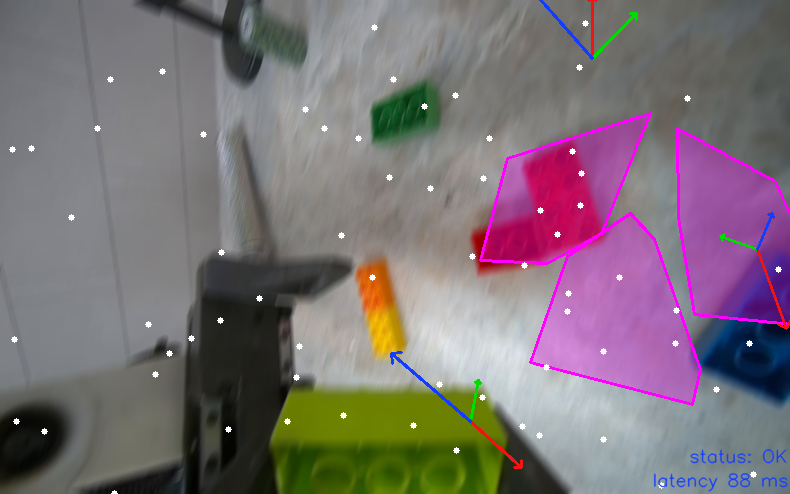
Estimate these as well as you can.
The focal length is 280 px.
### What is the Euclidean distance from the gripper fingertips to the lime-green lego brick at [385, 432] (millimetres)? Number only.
28

